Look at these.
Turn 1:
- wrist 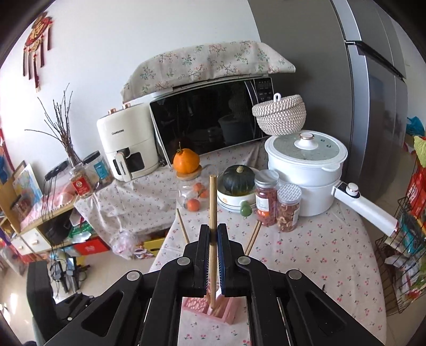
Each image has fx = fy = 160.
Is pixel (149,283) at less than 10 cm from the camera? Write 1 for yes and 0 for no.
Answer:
1
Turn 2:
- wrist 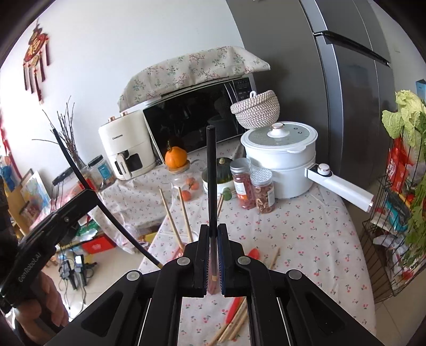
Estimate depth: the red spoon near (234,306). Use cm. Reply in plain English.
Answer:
Its depth is about 26.4 cm.
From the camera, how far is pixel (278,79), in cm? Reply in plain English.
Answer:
About 61.2 cm.
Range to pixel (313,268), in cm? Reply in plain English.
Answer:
27.9 cm from the camera.
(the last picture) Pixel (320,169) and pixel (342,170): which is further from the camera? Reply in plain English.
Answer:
It would be pixel (342,170).
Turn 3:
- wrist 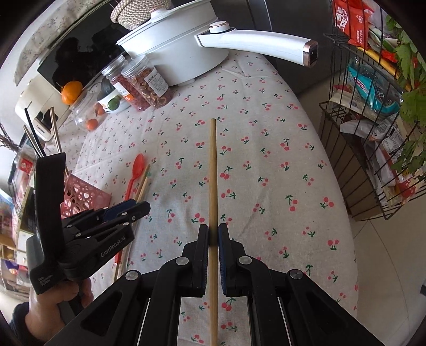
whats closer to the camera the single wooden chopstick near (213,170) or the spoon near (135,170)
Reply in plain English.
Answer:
Looks like the single wooden chopstick.
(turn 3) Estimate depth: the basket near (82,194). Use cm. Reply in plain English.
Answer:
Approximately 20.5 cm.
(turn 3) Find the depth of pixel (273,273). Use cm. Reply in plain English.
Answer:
About 7.3 cm.
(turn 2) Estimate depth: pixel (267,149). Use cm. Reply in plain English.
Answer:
I'd say 38.2 cm.
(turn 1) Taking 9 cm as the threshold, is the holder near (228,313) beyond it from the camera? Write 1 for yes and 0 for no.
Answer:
1
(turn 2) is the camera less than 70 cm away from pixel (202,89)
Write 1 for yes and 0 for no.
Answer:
1
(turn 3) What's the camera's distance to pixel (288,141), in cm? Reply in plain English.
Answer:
Its depth is about 19.0 cm.
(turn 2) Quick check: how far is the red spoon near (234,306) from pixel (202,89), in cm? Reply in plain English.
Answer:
Looks like 67.7 cm.
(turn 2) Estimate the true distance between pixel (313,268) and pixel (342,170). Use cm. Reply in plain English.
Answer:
~44.3 cm
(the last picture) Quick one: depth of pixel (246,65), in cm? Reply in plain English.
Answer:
Depth: 27.9 cm.
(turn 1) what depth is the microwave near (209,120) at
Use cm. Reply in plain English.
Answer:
53.5 cm or so.
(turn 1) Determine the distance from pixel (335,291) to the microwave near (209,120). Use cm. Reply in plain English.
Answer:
Estimated: 61.5 cm.
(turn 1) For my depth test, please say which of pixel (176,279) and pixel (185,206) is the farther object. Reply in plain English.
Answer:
Pixel (185,206), it's more distant.
